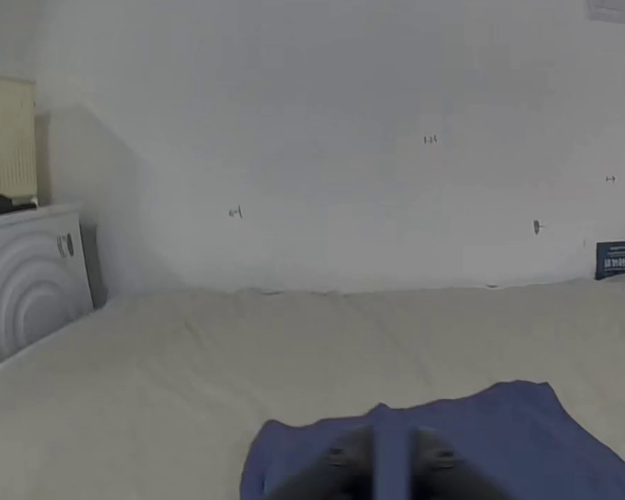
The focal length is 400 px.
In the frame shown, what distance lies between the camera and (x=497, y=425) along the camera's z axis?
46.3 centimetres

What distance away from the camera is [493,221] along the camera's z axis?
3.765ft

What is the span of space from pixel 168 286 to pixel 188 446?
1002mm

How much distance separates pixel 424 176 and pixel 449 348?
0.61m

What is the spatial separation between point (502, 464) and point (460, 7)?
124.0 centimetres

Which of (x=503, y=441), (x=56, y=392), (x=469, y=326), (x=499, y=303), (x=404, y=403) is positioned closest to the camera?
(x=503, y=441)

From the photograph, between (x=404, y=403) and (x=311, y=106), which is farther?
(x=311, y=106)

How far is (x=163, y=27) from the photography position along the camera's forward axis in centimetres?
126.8

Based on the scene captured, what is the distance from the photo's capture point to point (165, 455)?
483mm

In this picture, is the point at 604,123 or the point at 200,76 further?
the point at 200,76

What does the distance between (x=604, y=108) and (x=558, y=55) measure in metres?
0.23

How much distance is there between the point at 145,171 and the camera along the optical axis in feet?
4.51

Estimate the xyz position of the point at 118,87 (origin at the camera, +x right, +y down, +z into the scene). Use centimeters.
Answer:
(-75.5, -59.3, 134.8)

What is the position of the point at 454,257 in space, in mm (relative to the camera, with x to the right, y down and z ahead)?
(441, 24, 1193)

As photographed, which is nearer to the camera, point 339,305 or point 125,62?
point 339,305

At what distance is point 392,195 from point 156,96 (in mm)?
899

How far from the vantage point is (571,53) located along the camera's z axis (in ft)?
3.26

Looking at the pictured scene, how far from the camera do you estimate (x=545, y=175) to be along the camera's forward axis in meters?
1.09

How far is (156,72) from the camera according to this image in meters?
1.30

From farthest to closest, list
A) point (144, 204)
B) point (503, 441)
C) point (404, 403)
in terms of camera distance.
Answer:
1. point (144, 204)
2. point (404, 403)
3. point (503, 441)

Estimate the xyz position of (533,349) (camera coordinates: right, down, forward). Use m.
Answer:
(0.412, 0.192, 0.662)

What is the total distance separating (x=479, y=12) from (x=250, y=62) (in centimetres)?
75.1

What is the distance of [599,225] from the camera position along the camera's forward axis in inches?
42.07
